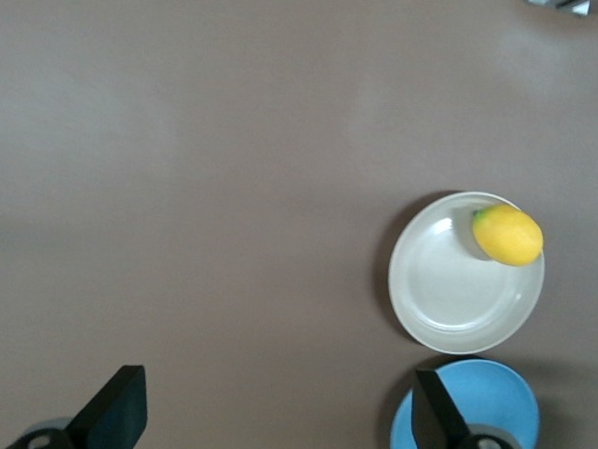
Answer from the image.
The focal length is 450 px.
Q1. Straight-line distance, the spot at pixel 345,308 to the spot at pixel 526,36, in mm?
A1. 386 mm

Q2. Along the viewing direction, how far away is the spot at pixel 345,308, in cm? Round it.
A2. 54 cm

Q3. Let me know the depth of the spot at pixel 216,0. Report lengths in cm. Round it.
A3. 47 cm

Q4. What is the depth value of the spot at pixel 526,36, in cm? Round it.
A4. 52 cm

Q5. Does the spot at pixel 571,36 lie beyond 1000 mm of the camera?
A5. no

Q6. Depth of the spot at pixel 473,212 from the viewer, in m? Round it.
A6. 0.53 m

